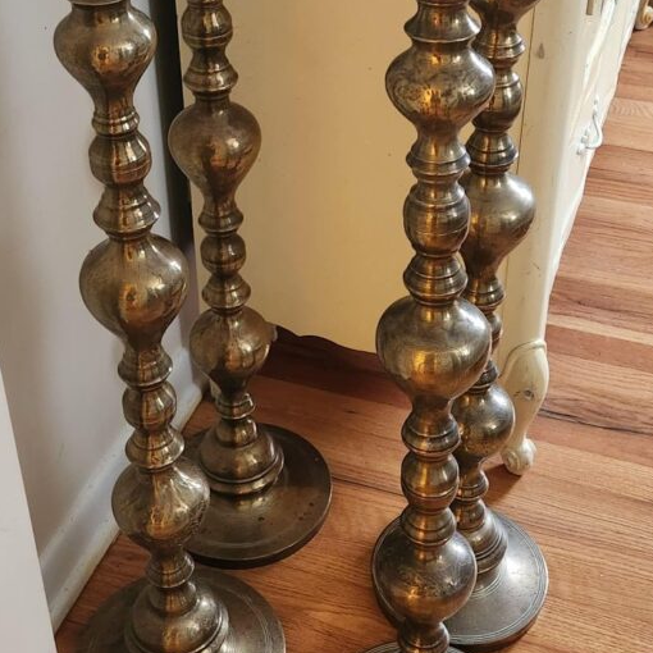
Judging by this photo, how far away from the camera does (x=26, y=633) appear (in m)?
0.85

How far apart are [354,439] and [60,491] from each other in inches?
15.8

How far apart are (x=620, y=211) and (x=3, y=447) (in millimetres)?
1352

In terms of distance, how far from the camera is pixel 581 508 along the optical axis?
1402 mm

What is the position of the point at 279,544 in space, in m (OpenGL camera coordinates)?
(-0.05, -0.24, -1.34)

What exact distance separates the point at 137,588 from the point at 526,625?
408 mm

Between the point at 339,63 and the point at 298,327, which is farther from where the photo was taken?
the point at 298,327

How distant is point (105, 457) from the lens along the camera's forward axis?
4.36 feet

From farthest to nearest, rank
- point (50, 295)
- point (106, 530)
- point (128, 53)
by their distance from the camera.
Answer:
1. point (106, 530)
2. point (50, 295)
3. point (128, 53)

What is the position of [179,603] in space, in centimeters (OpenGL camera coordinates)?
(-14, -26, -116)

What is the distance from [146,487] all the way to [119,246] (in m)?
0.24

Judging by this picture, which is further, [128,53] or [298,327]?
[298,327]

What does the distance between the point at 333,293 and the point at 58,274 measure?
393 millimetres

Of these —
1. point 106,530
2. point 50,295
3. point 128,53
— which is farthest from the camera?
point 106,530

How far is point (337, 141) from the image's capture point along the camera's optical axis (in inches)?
50.7

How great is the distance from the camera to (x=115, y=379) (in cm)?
131

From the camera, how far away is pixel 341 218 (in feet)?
4.44

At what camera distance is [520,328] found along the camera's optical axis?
130 cm

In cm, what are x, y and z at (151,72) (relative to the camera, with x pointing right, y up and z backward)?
(-19, 28, -128)

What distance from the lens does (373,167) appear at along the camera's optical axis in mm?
1295

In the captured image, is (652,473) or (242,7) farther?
(652,473)

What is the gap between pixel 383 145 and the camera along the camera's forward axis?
1.27 metres

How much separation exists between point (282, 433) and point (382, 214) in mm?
317
